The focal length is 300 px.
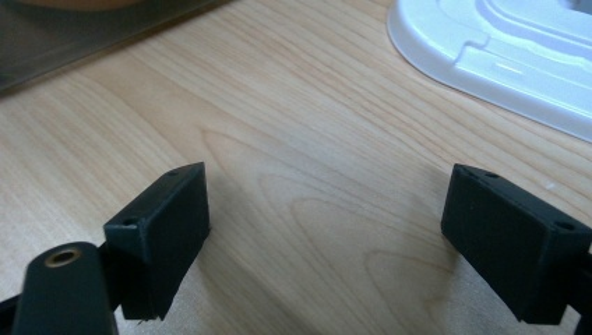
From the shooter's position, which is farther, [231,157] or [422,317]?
[231,157]

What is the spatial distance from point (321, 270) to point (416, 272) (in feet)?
0.097

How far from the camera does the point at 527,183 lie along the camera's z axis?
0.108 metres

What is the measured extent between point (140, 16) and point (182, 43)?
0.032 metres

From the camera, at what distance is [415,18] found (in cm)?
13.6

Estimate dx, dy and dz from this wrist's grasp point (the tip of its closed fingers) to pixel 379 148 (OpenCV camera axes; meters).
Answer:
(0.023, -0.014, 0.003)

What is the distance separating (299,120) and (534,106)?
0.092 metres

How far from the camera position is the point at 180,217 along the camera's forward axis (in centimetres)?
7.3

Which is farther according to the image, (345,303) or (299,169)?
(299,169)

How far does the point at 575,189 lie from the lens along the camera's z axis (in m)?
0.107

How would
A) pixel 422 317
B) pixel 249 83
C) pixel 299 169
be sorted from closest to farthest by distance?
pixel 422 317 < pixel 299 169 < pixel 249 83

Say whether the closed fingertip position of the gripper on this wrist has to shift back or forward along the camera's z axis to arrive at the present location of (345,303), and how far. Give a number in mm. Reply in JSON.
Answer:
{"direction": "back", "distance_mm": 22}

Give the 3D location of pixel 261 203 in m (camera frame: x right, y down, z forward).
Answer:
(-0.012, 0.012, 0.106)

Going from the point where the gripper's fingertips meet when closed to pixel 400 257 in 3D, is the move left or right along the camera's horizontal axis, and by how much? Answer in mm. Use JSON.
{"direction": "right", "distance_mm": 25}

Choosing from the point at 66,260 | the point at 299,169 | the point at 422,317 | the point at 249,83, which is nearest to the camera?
the point at 66,260

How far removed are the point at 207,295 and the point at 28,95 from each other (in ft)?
0.388

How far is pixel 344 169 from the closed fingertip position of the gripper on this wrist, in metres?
0.011

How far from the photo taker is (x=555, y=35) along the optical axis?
0.426 feet

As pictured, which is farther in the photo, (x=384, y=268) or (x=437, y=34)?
(x=437, y=34)

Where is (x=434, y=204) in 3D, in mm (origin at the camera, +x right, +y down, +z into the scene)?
(48, 13, 105)

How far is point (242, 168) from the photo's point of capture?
0.368ft

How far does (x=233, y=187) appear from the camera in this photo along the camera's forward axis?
0.108 meters

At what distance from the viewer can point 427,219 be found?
10.3 centimetres

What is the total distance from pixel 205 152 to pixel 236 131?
0.047ft

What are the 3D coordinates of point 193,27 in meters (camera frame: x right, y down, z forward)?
(-0.051, -0.069, 0.149)

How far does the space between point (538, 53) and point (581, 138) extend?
0.131ft

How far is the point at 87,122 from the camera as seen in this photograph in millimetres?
123
